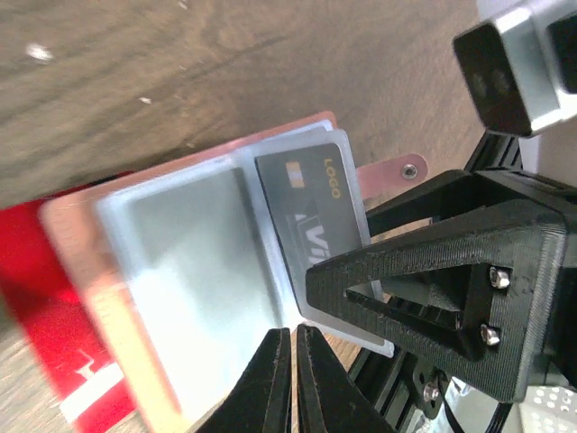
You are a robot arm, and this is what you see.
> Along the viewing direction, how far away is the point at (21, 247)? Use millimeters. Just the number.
110
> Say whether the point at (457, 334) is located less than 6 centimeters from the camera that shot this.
No.
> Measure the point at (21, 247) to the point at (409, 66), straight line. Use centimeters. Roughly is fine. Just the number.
29
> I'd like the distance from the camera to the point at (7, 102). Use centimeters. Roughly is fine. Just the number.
11
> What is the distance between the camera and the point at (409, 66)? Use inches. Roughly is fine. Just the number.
11
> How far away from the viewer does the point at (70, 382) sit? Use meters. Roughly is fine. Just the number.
0.12
